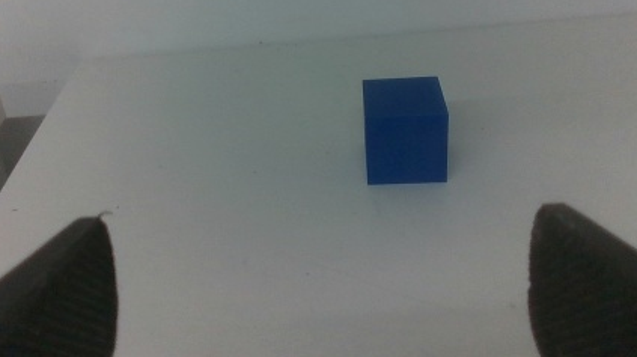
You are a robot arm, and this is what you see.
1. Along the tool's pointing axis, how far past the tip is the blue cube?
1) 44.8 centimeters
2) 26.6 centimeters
2) 26.6 centimeters
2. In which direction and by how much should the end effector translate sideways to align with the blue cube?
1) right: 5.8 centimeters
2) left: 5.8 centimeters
1) right: 5.8 centimeters
